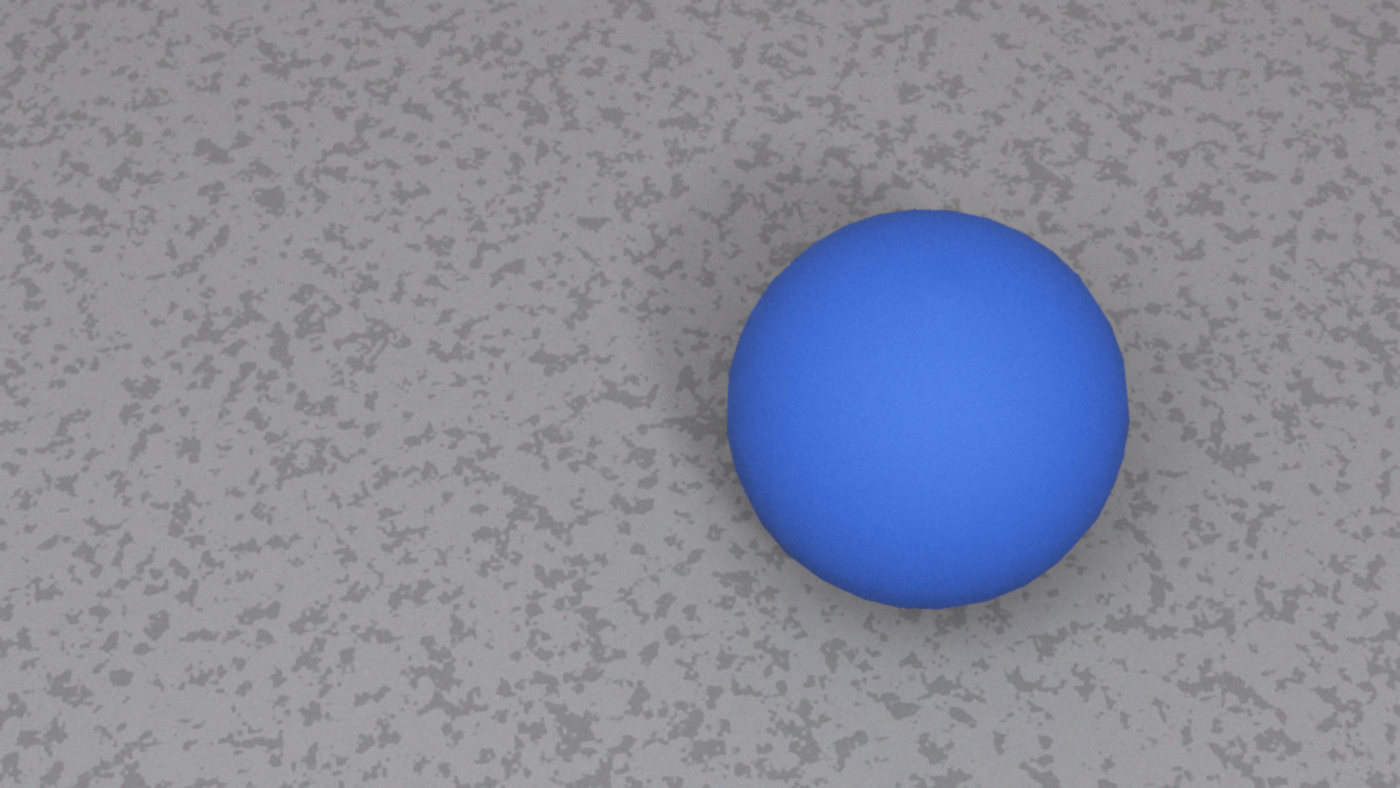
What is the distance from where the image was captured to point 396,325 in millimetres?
334

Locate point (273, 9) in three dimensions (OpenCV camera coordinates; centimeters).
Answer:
(-7.8, -7.0, 37.3)

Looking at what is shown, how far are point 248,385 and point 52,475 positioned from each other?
3.3cm

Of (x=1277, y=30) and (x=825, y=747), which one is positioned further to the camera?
(x=1277, y=30)

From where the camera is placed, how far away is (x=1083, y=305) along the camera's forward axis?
0.276 metres

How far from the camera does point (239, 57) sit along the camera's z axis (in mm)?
366

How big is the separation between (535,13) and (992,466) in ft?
0.492

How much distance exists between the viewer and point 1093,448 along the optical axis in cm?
27.2

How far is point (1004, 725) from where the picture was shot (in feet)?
0.968

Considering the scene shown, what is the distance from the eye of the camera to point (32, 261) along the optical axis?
0.341 metres

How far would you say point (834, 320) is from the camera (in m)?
0.270

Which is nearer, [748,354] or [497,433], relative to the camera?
[748,354]

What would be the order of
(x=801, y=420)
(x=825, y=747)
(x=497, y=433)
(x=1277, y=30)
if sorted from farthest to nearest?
(x=1277, y=30)
(x=497, y=433)
(x=825, y=747)
(x=801, y=420)

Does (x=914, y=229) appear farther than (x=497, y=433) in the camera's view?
No

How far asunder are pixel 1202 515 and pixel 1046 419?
60mm

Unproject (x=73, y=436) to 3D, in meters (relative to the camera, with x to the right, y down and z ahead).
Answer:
(-0.098, 0.007, 0.321)

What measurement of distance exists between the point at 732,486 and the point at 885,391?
0.058 meters

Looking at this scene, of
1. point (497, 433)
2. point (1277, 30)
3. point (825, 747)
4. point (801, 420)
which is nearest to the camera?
point (801, 420)

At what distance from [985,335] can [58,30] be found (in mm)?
194

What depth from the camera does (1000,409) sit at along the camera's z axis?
26.4 cm

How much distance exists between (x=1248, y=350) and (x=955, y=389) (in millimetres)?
89

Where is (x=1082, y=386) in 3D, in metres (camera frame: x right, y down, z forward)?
(0.050, -0.001, 0.270)

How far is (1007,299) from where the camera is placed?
268mm
